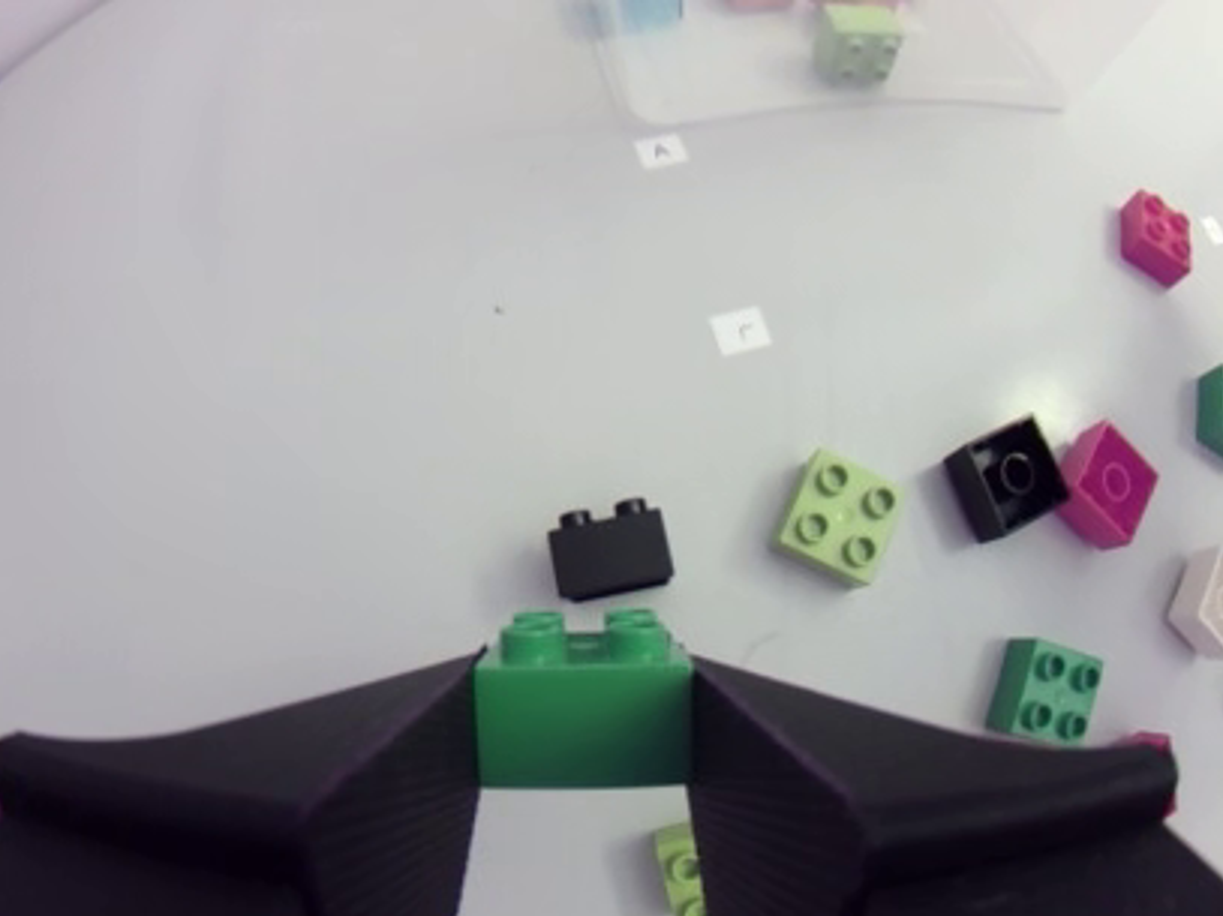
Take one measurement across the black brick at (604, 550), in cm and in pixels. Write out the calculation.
True span ≈ 3.1 cm
Edges: (554, 561), (666, 538)
Span in the image = √((666 - 554)² + (561 - 538)²) = 114 px
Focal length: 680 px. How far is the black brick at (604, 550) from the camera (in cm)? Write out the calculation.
Distance from the camera = focal length · true span / span in the image = 680 · 3.1 / 114 = 18.5 cm
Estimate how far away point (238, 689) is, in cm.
21.5
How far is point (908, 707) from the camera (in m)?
0.193
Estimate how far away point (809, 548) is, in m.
0.189
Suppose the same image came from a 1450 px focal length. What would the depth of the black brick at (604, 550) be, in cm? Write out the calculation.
Distance from the camera = focal length · true span / span in the image = 1450 · 3.1 / 114 = 39.4 cm
